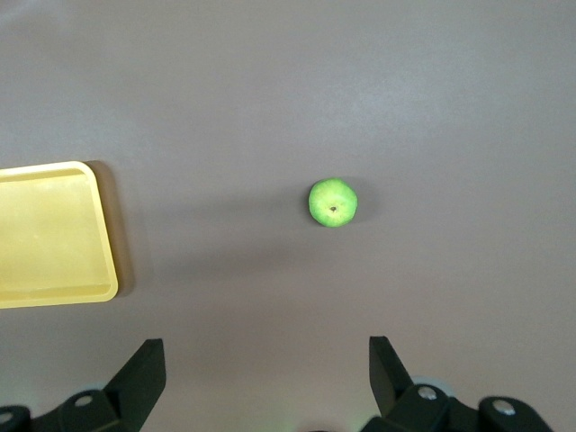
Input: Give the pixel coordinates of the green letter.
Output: I can't answer that: there isn't a green letter in the photo.
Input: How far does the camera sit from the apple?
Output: 53.1 centimeters.
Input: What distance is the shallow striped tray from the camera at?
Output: I don't see a shallow striped tray.
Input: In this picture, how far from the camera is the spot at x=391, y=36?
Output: 53.6 centimeters.
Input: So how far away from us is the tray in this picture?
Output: 62.5 centimeters.
